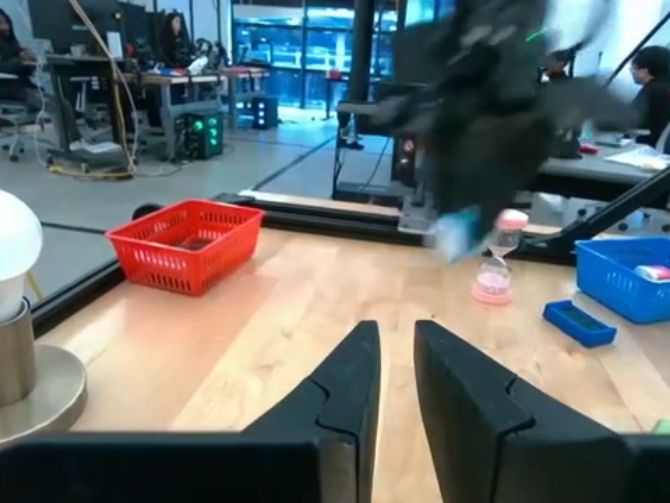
the spot at pixel (567, 478) vs the spot at pixel (41, 20) closest	The spot at pixel (567, 478)
the spot at pixel (41, 20) ↔ the spot at pixel (129, 359) distance	4.18m
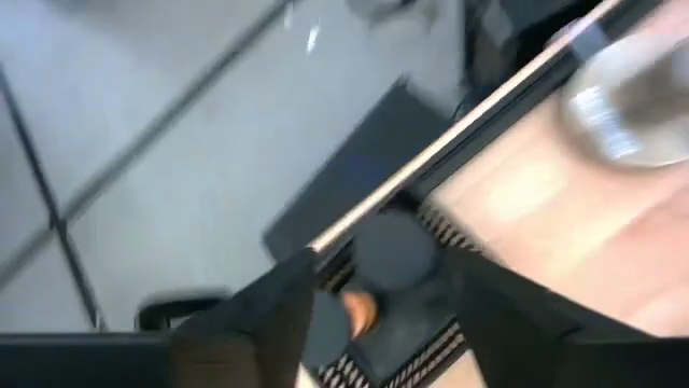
the spot at pixel (306, 74) vs the spot at pixel (626, 239) closest	The spot at pixel (626, 239)
the spot at pixel (389, 351) ↔ the spot at pixel (306, 74) distance	1.23m
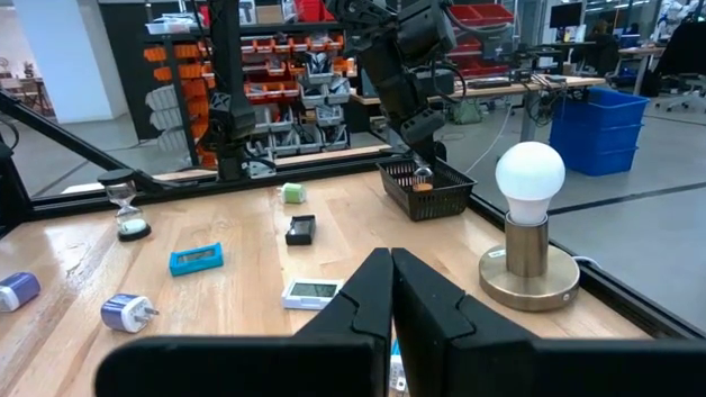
the spot at pixel (268, 29) ↔ the spot at pixel (353, 238) distance	1.95m
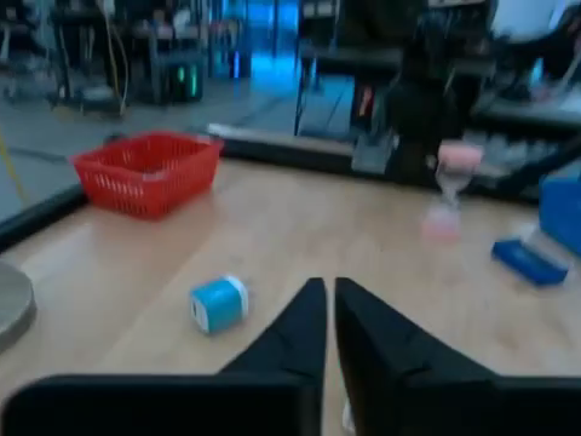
the spot at pixel (310, 87) ↔ the spot at pixel (179, 38) distance	3.44m
